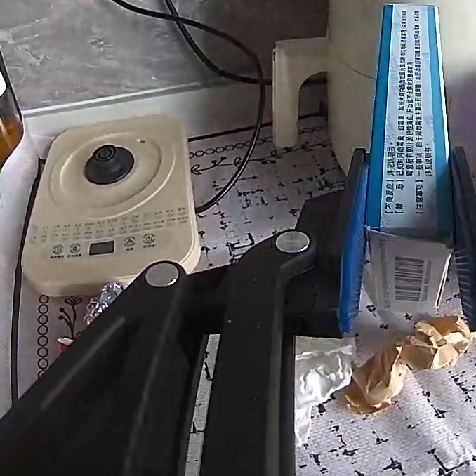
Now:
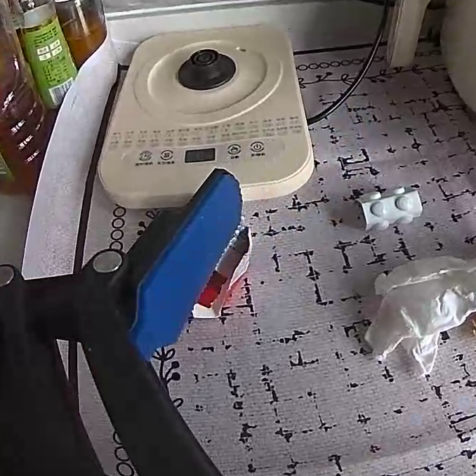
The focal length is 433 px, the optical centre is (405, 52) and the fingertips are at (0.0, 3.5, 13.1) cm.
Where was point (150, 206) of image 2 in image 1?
[67, 294]
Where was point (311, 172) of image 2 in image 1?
[198, 259]
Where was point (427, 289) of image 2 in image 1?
[293, 369]
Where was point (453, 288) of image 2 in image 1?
[317, 368]
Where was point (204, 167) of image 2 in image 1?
[105, 260]
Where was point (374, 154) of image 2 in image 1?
[259, 238]
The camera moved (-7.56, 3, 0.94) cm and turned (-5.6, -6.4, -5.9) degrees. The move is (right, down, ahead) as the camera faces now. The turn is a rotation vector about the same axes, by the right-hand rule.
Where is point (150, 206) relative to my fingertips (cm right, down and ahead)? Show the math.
Same point in image 1: (67, 294)
Lens distortion: too large to triangulate
Depth ≈ 25.1 cm
Right of the camera ≈ -17.8 cm
Down from the camera ≈ 10.7 cm
From the fingertips = (right, down, depth) − fingertips = (-17.8, 10.7, 25.1) − (0.0, 3.5, 13.1) = (-17.8, 7.2, 12.0) cm
Between the fingers? no
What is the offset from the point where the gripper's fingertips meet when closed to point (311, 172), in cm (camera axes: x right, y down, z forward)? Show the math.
Same point in image 1: (198, 259)
Lens distortion: too large to triangulate
Depth ≈ 30.5 cm
Right of the camera ≈ -6.9 cm
Down from the camera ≈ 8.8 cm
From the fingertips = (right, down, depth) − fingertips = (-6.9, 8.8, 30.5) − (0.0, 3.5, 13.1) = (-6.9, 5.3, 17.4) cm
Between the fingers? no
